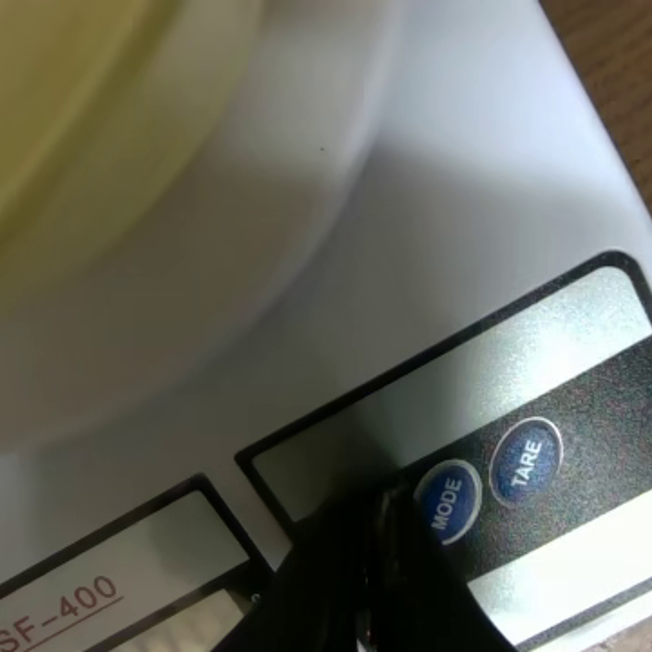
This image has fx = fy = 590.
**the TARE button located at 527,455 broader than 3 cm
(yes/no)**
no

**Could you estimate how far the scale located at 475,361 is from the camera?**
8.9 cm

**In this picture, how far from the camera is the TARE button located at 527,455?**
9.3 cm

